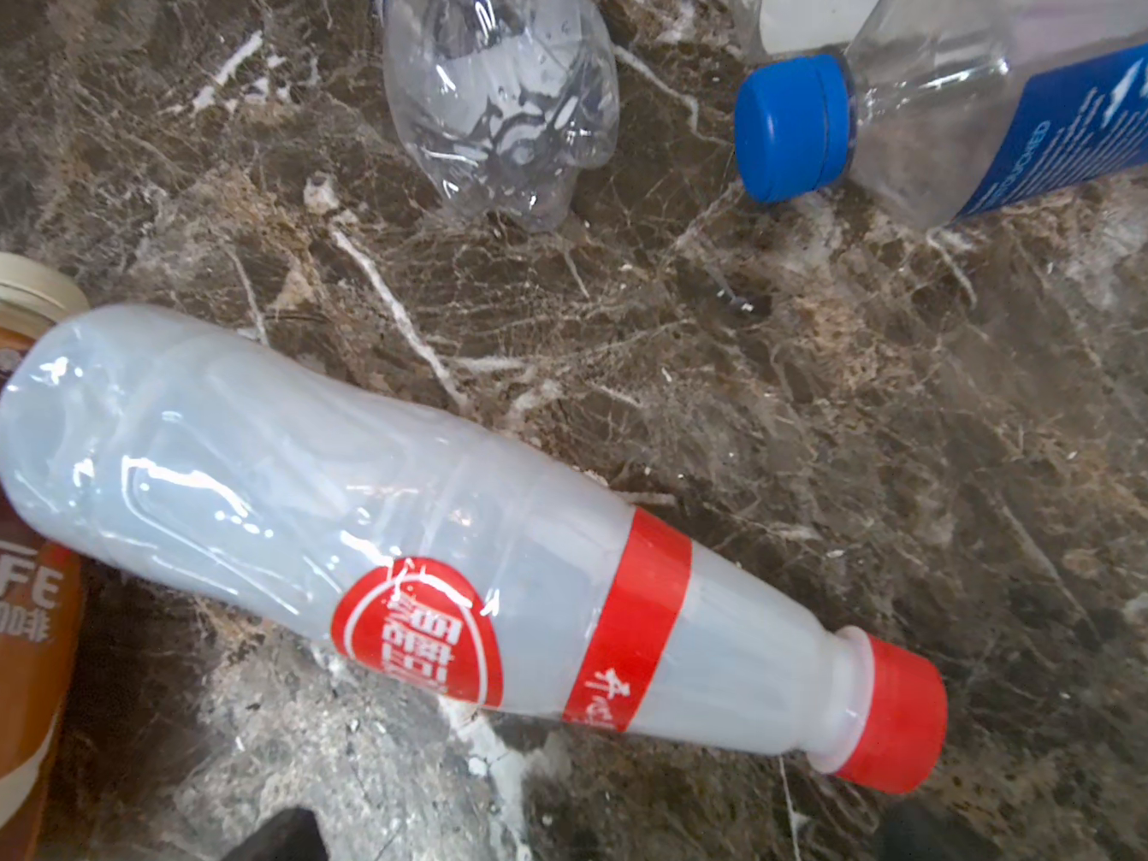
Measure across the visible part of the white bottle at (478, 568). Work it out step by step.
Actual size ≈ 20.4 cm
Edge pixels: (8, 383), (941, 750)
Size in the image = √((941 - 8)² + (750 - 383)²) = 1003 px
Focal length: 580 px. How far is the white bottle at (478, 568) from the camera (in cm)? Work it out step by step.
Distance = focal length × actual size / size in the image = 580 × 20.4 / 1003 = 11.8 cm
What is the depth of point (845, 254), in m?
0.177
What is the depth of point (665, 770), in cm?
14.5
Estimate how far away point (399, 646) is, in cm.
11.3
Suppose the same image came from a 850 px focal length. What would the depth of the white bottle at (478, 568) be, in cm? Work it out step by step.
Distance = focal length × actual size / size in the image = 850 × 20.4 / 1003 = 17.3 cm
